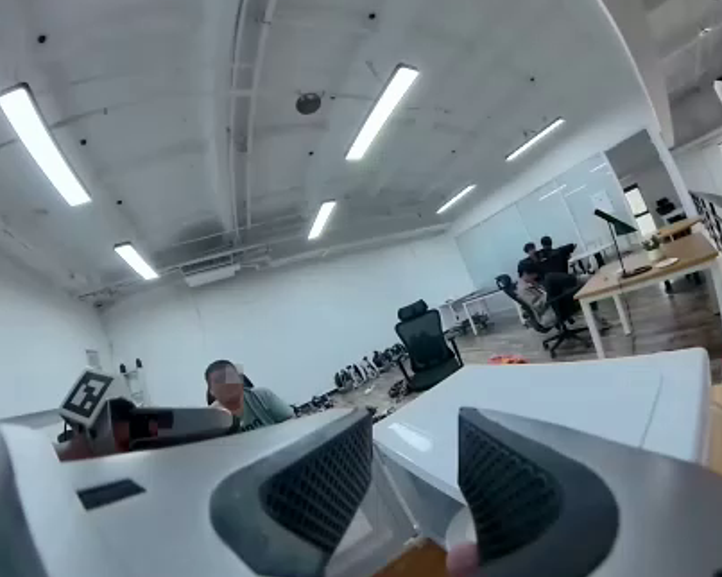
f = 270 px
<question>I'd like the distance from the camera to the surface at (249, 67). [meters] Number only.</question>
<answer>1.88</answer>
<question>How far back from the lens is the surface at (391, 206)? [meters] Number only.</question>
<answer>5.47</answer>
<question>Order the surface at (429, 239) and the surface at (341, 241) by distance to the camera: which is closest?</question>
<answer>surface at (341, 241)</answer>
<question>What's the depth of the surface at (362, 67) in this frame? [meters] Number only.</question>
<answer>2.33</answer>
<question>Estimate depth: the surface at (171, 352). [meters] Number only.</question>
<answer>4.38</answer>
